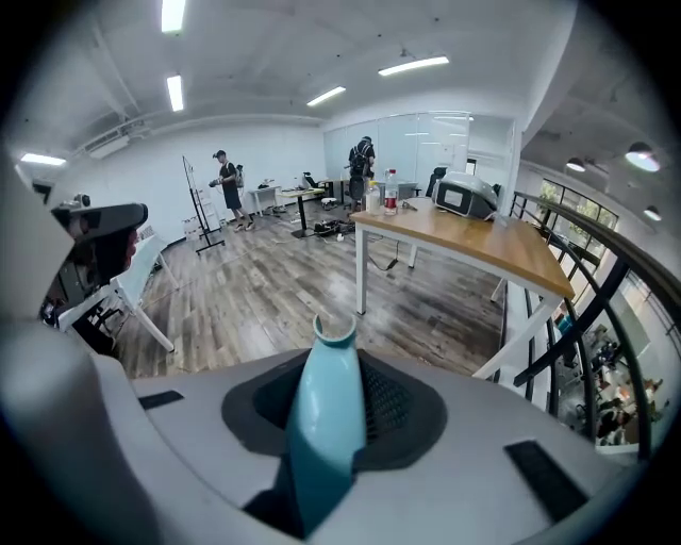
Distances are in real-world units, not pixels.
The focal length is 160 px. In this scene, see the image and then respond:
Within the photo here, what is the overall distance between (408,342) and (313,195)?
19.669 ft

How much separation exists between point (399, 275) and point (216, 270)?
2412 mm

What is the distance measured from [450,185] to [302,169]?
5430mm

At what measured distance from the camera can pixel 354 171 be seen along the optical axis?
2777 millimetres

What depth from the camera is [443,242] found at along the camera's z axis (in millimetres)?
550

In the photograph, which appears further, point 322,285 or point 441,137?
point 441,137

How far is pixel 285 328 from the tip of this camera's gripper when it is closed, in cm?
121.5

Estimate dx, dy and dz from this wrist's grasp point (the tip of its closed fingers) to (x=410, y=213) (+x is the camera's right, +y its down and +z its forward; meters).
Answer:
(0.407, -0.382, 0.741)

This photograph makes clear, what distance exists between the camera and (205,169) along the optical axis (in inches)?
122.52

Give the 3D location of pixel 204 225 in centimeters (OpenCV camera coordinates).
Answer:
(-366.7, -124.2, 352.0)

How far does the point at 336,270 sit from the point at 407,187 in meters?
2.98

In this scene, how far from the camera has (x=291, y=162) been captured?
4.55 metres

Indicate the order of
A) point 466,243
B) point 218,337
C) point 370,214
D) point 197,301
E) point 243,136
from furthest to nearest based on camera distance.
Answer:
point 243,136
point 197,301
point 218,337
point 370,214
point 466,243

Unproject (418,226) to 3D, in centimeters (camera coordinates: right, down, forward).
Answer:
(35.1, -20.0, 66.3)

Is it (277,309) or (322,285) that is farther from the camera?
(322,285)

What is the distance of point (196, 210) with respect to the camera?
7.203ft

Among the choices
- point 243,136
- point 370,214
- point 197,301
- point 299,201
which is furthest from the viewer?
point 243,136

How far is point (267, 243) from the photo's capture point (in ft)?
8.60

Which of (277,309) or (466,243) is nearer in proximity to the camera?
(466,243)

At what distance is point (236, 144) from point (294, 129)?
1926 mm

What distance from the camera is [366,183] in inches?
112.64

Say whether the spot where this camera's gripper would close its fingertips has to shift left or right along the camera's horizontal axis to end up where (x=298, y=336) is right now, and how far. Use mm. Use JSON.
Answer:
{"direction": "left", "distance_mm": 298}

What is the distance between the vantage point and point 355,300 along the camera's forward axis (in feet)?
4.58

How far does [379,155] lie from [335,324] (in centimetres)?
448.3

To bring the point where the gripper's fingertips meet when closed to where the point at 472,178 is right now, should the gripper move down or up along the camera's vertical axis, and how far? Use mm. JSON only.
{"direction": "up", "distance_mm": 579}

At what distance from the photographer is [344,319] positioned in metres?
1.23

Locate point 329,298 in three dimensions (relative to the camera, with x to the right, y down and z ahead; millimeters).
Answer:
(-98, 252, 1442)
